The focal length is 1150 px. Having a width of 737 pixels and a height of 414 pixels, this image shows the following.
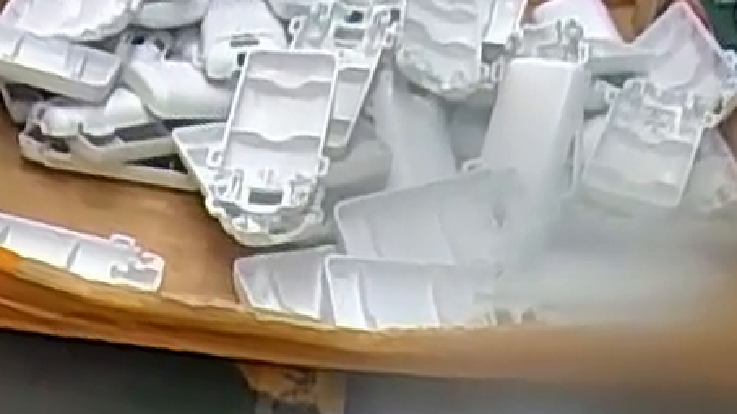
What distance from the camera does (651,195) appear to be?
1.866 feet

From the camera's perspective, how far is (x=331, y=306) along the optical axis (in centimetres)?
48.8

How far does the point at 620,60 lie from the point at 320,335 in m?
0.284

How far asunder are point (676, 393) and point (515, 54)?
190mm

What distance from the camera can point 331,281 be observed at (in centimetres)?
50.0

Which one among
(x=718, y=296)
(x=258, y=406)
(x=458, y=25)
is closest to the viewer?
(x=258, y=406)

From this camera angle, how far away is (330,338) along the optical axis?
452mm

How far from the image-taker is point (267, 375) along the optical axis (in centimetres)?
48.4

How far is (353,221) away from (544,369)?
0.347 ft

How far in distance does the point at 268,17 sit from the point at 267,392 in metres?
0.209

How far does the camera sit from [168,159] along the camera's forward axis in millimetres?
550

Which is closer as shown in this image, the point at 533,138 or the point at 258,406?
the point at 258,406

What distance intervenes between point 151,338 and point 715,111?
31.3cm

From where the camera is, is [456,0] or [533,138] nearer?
[533,138]

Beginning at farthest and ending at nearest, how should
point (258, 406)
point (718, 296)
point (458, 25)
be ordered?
point (458, 25)
point (718, 296)
point (258, 406)

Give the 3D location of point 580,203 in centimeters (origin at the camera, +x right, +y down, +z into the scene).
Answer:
(9.9, -0.2, 56.4)

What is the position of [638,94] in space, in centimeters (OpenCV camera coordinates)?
(13.7, -5.8, 61.3)

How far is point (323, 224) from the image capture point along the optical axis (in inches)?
20.44

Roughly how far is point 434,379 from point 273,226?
0.093 metres

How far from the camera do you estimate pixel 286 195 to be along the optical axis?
49.5 cm

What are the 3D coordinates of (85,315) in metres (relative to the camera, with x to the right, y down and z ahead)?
(-0.114, 0.044, 0.457)

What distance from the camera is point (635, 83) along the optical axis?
0.615 meters

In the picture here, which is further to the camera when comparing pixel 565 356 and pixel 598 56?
pixel 598 56
